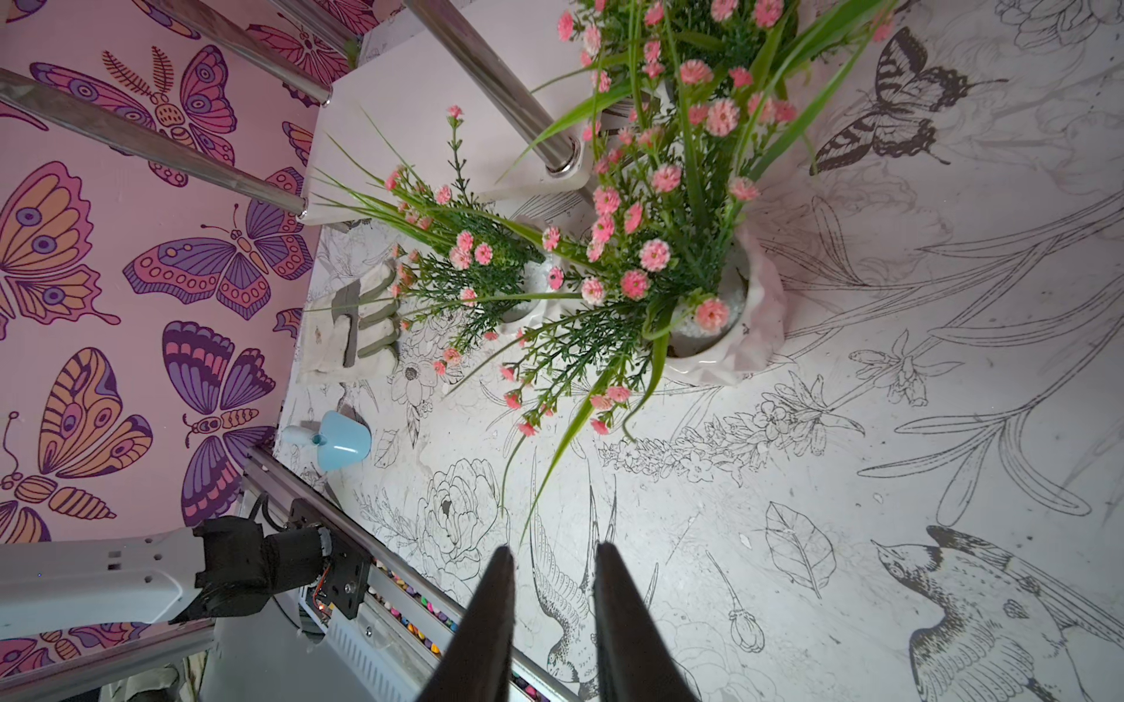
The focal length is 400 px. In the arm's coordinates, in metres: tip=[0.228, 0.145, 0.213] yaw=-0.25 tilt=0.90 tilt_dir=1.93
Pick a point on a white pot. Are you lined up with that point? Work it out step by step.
White pot: at (739, 354)
Spot straight below the gripper: (737, 493)
Offset right in the image ≈ 0.021 m
Offset up in the image ≈ 0.072 m
Image right, in the arm's axes = (cos(yaw), sin(yaw)) = (cos(-0.25), sin(-0.25)) = (0.969, -0.247)
Image up, in the arm's axes = (-sin(yaw), cos(yaw)) = (0.247, 0.969)
Move = offset right × image right + offset up × image up = 0.021 × (0.969, -0.247) + 0.072 × (0.247, 0.969) = (0.038, 0.065) m
Goal = tip + move = (0.228, 0.145) + (0.038, 0.065) = (0.266, 0.210) m
Distance to move = √(0.038² + 0.065²) = 0.075 m
Lined up (within 0.02 m)? 0.075 ≥ 0.02, so no
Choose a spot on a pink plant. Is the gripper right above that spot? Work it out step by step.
Pink plant: at (634, 281)
Spot straight below the gripper: (737, 493)
Offset right in the image ≈ 0.002 m
Offset up in the image ≈ 0.086 m
Image right, in the arm's axes = (cos(yaw), sin(yaw)) = (cos(-0.25), sin(-0.25)) = (0.969, -0.247)
Image up, in the arm's axes = (-sin(yaw), cos(yaw)) = (0.247, 0.969)
Move = offset right × image right + offset up × image up = 0.002 × (0.969, -0.247) + 0.086 × (0.247, 0.969) = (0.023, 0.083) m
Goal = tip + move = (0.228, 0.145) + (0.023, 0.083) = (0.251, 0.228) m
Distance to move = √(0.023² + 0.083²) = 0.086 m
Lined up (within 0.02 m)? 0.086 ≥ 0.02, so no
